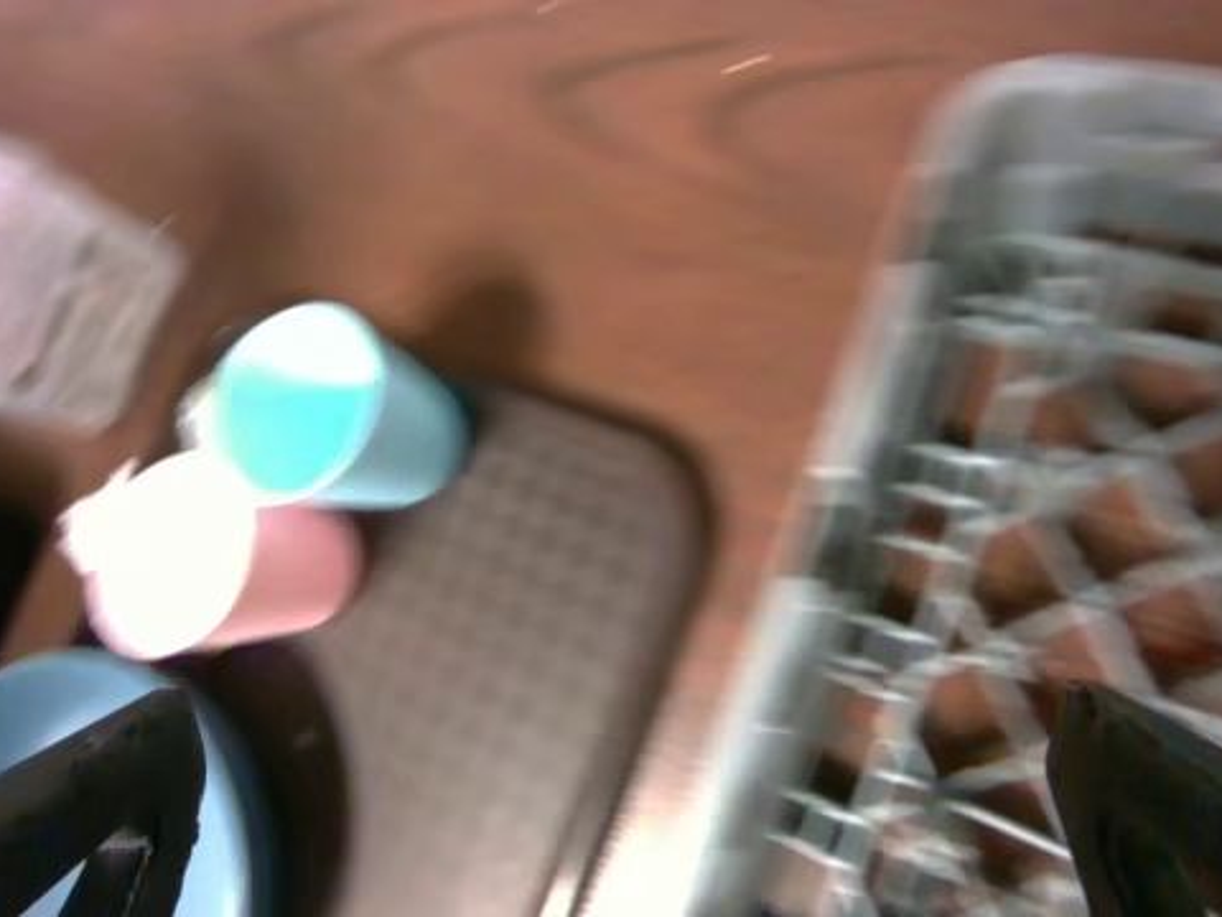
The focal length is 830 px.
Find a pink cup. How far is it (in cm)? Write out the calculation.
Pixel: (217, 571)
Opposite edges: (193, 451), (230, 646)
Apparent size = sqrt((230 - 193)^2 + (646 - 451)^2) = 198 px
Actual size ≈ 7.9 cm
Distance = focal length * actual size / apparent size = 830 * 7.9 / 198 = 33.1 cm
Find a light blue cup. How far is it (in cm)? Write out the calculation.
Pixel: (370, 429)
Opposite edges: (245, 335), (412, 503)
Apparent size = sqrt((412 - 245)^2 + (503 - 335)^2) = 237 px
Actual size ≈ 9.6 cm
Distance = focal length * actual size / apparent size = 830 * 9.6 / 237 = 33.6 cm
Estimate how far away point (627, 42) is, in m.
0.40
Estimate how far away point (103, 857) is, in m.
0.08
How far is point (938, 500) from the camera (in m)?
0.30
